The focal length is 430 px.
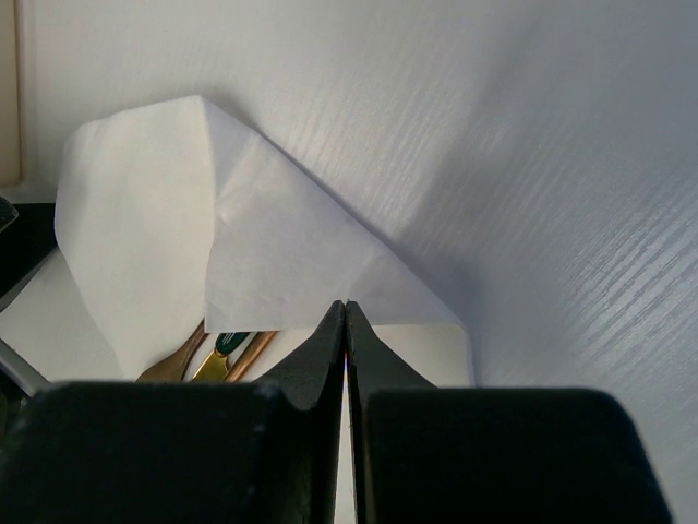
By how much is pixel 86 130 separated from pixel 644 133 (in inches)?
9.26

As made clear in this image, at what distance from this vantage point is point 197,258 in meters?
0.203

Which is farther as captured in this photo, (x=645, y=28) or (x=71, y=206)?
(x=71, y=206)

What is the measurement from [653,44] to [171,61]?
0.173 m

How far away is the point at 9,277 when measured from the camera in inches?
8.80

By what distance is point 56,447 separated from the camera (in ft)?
0.101

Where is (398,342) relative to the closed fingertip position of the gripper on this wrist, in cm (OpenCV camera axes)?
(2.2, 1.4, 2.3)

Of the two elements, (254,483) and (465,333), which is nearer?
(254,483)

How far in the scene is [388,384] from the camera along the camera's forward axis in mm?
80

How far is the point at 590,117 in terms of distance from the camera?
12.7cm

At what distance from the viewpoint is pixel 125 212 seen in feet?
0.702

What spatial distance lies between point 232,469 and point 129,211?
214 millimetres

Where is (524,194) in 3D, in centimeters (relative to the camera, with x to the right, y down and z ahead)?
(5.7, -2.2, 14.0)

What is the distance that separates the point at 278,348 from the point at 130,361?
11.1cm

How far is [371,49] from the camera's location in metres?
0.147

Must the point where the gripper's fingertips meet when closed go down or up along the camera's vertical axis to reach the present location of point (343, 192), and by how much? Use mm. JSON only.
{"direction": "up", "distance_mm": 44}

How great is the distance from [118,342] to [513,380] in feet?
0.706

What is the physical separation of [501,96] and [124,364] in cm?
24.2

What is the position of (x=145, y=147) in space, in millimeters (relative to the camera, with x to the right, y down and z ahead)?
(-95, -53, 197)

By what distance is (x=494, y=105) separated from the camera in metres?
0.136

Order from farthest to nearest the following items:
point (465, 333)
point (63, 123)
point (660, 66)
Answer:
point (63, 123), point (465, 333), point (660, 66)

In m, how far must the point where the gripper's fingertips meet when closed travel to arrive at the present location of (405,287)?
0.028

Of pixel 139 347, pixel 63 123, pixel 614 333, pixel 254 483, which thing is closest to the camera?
pixel 254 483

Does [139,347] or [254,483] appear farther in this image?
[139,347]

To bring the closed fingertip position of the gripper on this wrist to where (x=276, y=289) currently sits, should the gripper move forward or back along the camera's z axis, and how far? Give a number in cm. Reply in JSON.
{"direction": "forward", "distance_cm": 3.5}

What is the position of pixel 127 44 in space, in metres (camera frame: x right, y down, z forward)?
(-0.099, -0.096, 0.186)

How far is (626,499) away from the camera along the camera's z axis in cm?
2.9
